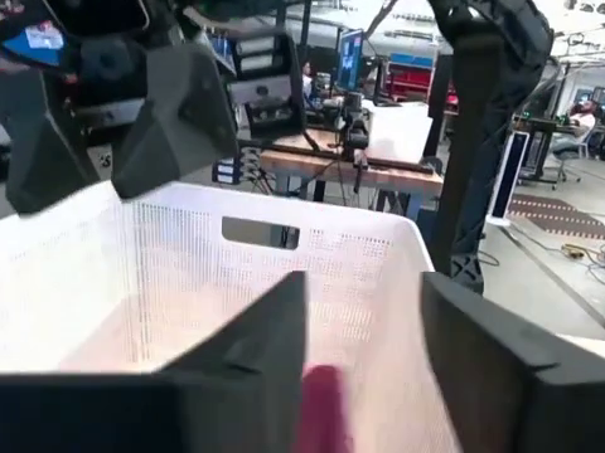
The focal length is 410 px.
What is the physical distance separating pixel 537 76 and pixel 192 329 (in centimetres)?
41.2

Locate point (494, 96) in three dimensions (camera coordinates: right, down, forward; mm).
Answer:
(172, -116, 355)

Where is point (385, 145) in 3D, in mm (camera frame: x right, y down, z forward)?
(361, -354, 1765)

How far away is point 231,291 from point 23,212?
278mm

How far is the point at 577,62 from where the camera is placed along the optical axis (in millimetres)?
4412

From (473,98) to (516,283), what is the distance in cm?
267.1

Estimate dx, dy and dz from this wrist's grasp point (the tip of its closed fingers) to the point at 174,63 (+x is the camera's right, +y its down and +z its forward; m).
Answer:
(-0.071, -0.089, 0.072)

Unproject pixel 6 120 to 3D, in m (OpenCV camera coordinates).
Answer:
(-0.129, -0.047, 0.184)

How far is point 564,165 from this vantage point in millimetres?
4695

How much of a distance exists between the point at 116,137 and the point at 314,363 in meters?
0.307

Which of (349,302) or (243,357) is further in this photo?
(349,302)

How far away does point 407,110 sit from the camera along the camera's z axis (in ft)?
5.746

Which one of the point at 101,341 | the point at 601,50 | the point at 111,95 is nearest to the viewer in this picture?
the point at 111,95

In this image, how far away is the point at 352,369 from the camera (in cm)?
42.5

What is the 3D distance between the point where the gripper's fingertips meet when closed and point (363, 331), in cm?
32.2

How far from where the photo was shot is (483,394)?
0.227 ft

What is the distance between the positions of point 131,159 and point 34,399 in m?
0.132

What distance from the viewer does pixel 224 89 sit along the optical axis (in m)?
0.196

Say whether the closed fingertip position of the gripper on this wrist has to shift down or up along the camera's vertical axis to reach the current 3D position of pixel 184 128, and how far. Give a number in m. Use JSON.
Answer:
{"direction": "up", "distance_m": 0.062}

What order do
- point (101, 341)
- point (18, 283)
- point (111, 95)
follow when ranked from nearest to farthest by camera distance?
point (111, 95)
point (18, 283)
point (101, 341)

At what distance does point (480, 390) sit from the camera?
7.0cm

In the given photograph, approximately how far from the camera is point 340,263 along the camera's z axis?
399mm

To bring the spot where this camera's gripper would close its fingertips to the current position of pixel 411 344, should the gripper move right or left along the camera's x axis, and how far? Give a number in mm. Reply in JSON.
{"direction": "right", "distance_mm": 62}

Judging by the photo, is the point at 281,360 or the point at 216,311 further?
the point at 216,311

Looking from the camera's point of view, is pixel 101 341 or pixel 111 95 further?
pixel 101 341

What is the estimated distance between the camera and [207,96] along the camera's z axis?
0.623 feet
